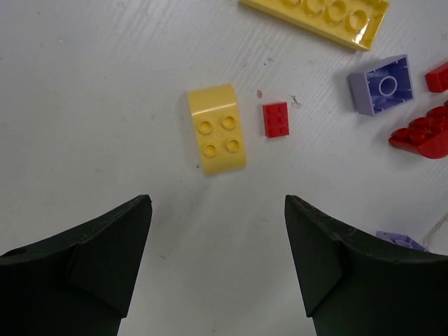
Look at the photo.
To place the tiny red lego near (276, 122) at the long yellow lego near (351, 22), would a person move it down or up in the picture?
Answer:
Up
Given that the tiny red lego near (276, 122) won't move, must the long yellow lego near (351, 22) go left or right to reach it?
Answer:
Left
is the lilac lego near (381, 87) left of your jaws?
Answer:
No
